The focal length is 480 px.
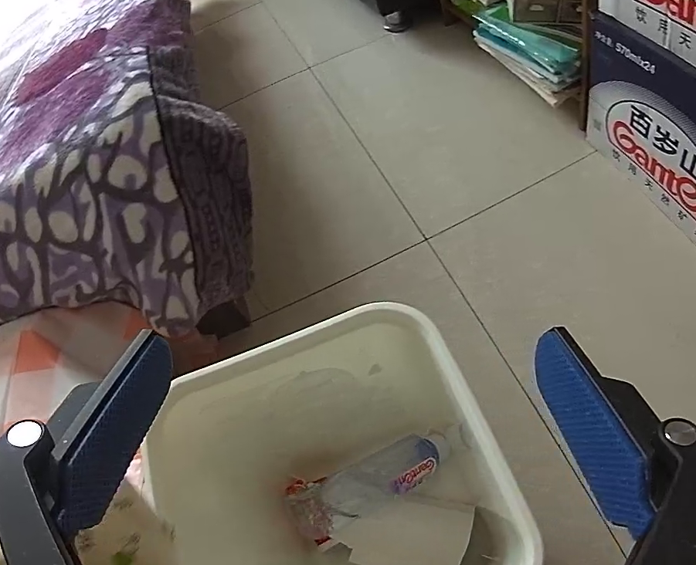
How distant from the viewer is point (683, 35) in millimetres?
383

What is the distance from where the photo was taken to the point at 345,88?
0.938 m

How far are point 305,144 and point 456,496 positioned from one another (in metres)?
0.669

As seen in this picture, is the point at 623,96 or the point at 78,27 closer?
the point at 623,96

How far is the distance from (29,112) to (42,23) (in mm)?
622

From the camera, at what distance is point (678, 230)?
0.554 m

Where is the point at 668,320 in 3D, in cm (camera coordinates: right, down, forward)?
(40.0, 6.4, 50.2)

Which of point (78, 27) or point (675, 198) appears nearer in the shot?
point (675, 198)

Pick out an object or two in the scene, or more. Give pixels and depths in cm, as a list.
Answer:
- floor (395, 165): 77.4 cm

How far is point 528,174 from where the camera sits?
68.5 cm

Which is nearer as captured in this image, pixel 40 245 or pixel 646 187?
pixel 40 245

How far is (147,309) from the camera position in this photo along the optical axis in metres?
0.451

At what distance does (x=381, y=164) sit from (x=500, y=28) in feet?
1.027

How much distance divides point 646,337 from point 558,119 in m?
0.417

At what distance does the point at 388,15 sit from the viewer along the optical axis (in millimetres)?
987

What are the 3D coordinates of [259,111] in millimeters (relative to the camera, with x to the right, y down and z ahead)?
(-197, -369, 981)

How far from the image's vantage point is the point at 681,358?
0.472m

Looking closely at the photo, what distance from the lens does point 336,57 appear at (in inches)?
40.30
